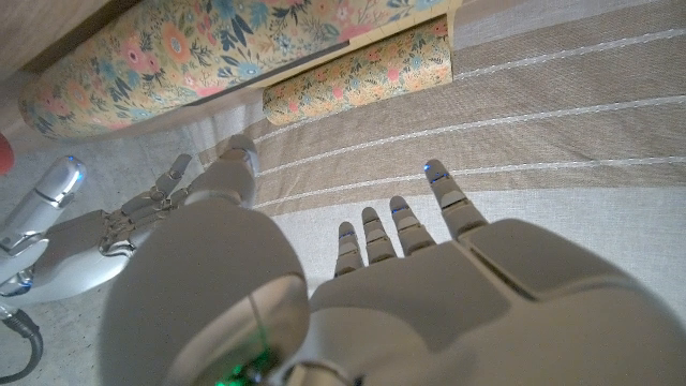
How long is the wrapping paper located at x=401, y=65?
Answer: about 43 centimeters
